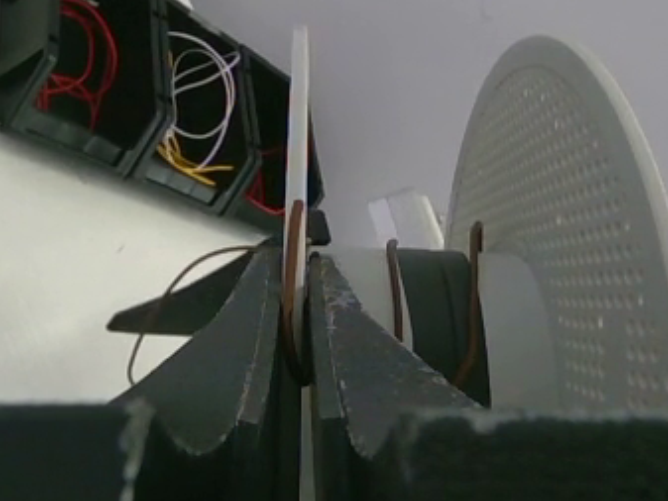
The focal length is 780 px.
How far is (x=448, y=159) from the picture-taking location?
86.8 cm

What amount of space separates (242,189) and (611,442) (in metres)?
0.709

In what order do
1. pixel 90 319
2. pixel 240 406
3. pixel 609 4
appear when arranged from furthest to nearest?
pixel 609 4, pixel 90 319, pixel 240 406

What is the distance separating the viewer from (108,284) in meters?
0.628

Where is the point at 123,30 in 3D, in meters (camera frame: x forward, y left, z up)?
(0.666, 0.186, 0.194)

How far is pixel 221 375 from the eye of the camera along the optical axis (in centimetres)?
8.8

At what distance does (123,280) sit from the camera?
644 millimetres

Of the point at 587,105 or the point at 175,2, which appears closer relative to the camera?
the point at 587,105

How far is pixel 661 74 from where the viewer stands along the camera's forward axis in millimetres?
757

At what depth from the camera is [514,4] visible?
2.594ft

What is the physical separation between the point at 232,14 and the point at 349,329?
2.849ft

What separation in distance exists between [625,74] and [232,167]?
15.73 inches

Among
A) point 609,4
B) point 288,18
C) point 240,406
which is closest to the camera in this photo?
point 240,406

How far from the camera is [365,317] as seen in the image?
108mm

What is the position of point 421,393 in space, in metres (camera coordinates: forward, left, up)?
(0.083, -0.009, -0.015)

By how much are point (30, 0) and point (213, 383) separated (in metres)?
0.579

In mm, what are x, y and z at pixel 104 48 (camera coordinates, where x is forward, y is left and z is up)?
(659, 201, 176)

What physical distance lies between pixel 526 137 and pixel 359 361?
0.437ft

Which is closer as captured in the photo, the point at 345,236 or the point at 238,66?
the point at 238,66

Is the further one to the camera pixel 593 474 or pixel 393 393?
pixel 393 393

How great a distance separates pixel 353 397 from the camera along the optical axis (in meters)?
0.081

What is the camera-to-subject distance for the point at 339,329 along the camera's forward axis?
103mm
